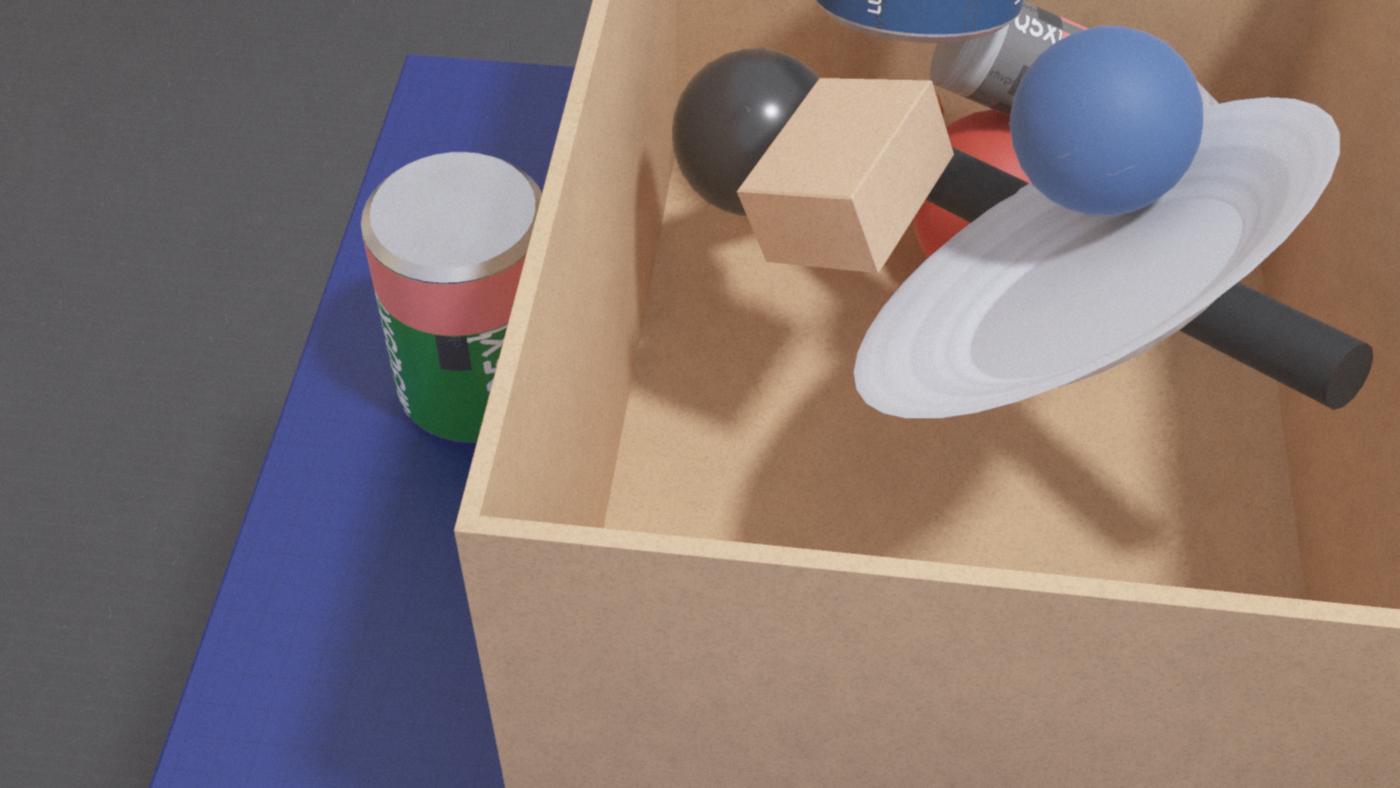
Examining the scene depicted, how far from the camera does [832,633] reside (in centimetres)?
43.6

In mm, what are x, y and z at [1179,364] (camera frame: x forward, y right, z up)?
(741, 218, 13)

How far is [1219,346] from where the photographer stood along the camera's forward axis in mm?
572

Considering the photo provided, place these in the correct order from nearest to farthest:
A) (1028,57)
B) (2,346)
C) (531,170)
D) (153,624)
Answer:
(1028,57) → (531,170) → (153,624) → (2,346)

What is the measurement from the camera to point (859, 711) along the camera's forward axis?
46.6cm

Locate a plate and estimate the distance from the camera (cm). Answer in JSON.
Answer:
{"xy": [1093, 274], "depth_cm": 57.1}

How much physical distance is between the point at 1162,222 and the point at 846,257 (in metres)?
0.112

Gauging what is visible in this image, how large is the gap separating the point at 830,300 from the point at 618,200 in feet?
0.544

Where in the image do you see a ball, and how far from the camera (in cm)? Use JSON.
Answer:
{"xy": [1106, 120], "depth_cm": 54.7}

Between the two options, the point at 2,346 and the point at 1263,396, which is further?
the point at 2,346

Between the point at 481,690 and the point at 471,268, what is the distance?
0.165m

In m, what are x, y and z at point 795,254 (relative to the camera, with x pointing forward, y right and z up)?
(0.594, 0.035, 0.051)

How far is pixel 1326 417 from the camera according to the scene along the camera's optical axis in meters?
0.658

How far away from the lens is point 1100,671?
17.09 inches

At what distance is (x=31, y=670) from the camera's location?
1.344 metres

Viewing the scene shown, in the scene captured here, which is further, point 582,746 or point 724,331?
point 724,331

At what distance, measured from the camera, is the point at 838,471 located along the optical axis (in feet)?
2.303

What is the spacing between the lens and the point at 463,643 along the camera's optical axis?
65.1cm

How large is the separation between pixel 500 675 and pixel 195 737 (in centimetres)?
20.7
